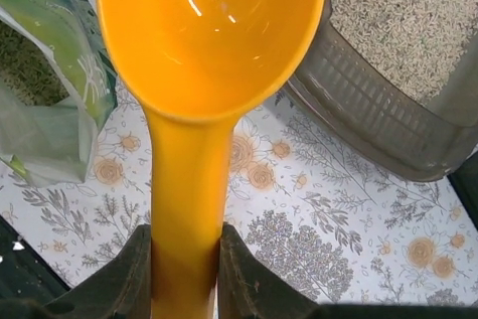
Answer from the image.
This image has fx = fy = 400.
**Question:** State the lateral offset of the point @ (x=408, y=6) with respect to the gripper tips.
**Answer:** right: 9.6 inches

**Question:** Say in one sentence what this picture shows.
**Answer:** A gripper holds an orange-yellow scoop above a floral-patterned surface, with an open bag and a greyish container of pale grains nearby.

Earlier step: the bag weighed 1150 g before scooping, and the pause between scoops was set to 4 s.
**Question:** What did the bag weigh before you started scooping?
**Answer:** 1150 g

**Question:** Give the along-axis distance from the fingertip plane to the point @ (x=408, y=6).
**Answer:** ~13.9 inches

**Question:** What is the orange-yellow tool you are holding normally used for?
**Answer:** Scooping loose material

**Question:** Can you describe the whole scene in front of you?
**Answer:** My gripper is holding an orange-yellow scoop over a white surface with a floral pattern in grey and peach. At the upper left is an open green and white bag with dark greenish pellets or grains inside, and at the upper right is a greyish translucent container holding pale beige grains. Dark areas show at the lower left corner and the right edge.

